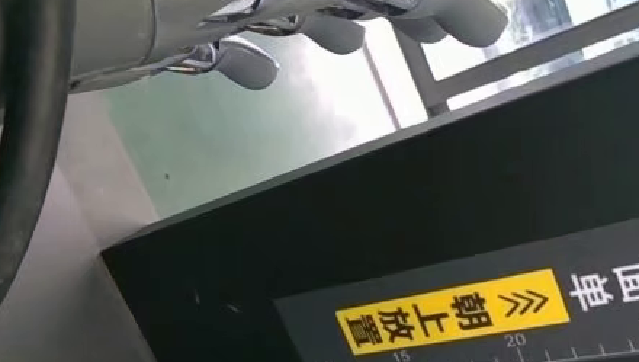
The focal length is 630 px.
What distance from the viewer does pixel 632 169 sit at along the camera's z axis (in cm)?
18.7

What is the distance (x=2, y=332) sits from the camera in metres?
0.260

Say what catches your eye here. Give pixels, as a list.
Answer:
- column [603,295]

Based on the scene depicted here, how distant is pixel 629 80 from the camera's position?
0.593 feet

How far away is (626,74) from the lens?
0.181 meters
